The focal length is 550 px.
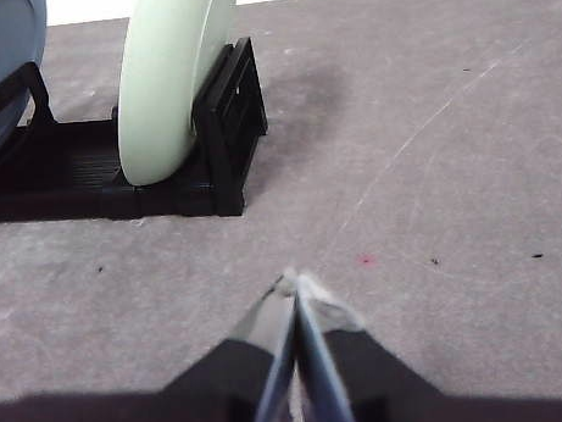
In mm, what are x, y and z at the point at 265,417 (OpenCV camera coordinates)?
(-2, 32, 87)

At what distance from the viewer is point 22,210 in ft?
1.273

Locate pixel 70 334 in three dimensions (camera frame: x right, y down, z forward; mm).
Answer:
(-111, 65, 300)

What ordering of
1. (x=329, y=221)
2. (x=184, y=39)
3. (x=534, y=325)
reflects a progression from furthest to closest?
(x=329, y=221)
(x=184, y=39)
(x=534, y=325)

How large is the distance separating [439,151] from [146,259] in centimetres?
21.0

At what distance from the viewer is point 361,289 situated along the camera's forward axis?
0.956ft

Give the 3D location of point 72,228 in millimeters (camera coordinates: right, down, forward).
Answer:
(-141, 12, 378)

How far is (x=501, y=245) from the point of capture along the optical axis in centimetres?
30.0

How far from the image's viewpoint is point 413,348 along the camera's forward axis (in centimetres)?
25.7

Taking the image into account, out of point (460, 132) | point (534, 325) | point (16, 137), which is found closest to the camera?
point (534, 325)

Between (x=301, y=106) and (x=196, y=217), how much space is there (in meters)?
0.160

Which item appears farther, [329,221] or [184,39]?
[329,221]

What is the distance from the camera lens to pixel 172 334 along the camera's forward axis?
11.36 inches

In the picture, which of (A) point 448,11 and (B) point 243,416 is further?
(A) point 448,11

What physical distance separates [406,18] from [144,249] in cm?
41.9

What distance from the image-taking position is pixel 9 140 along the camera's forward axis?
0.439 metres

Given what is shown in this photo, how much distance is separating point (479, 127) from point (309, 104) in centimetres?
14.7

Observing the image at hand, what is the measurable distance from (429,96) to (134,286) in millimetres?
281

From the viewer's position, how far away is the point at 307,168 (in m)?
0.392

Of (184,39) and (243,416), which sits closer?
(243,416)

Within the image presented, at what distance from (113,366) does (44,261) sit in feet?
0.360

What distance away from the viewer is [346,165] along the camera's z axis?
389 millimetres

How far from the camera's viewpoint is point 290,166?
39.9 centimetres
